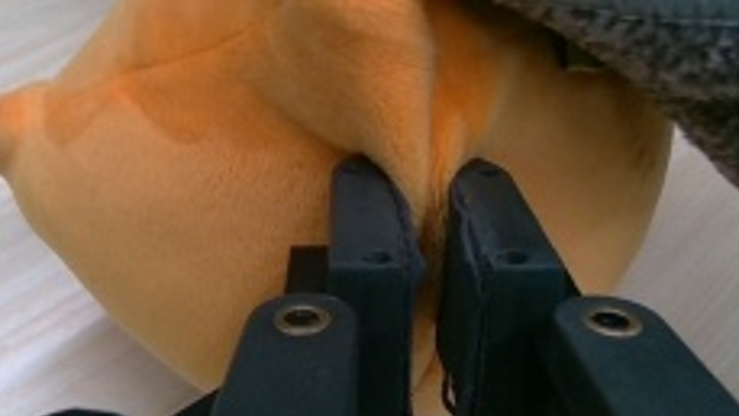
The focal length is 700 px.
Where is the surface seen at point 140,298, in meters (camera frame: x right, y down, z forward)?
(-0.039, 0.015, 0.117)

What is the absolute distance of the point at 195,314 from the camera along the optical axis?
11.2 cm

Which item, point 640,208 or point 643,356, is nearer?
point 643,356

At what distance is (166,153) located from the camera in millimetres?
109

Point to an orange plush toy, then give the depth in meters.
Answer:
(204, 159), 0.106 meters

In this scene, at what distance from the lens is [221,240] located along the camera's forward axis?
10.6cm

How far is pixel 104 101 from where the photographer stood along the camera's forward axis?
11.5cm

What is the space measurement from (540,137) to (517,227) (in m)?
0.033

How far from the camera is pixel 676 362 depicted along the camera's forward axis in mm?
66

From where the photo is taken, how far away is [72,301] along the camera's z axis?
18.8 centimetres

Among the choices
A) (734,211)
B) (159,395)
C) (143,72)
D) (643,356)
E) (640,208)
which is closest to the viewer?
(643,356)

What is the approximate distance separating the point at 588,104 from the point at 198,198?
0.064m

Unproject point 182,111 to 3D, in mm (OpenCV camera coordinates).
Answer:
(-29, -15, 106)

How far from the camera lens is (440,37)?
0.095 meters

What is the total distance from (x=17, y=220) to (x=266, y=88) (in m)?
0.136

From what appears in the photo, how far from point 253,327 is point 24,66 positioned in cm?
20.9

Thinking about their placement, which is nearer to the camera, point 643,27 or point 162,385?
point 643,27

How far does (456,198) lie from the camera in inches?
3.71
